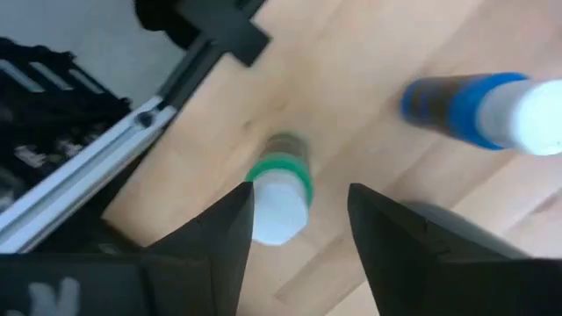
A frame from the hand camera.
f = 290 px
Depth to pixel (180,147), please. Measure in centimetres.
21.1 centimetres.
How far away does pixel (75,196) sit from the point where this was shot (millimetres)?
161 millimetres.
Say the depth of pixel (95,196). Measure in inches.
8.5 inches.
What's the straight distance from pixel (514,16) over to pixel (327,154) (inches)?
5.8 inches.
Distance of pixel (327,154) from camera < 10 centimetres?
Nope.
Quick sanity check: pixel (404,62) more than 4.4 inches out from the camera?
Yep.
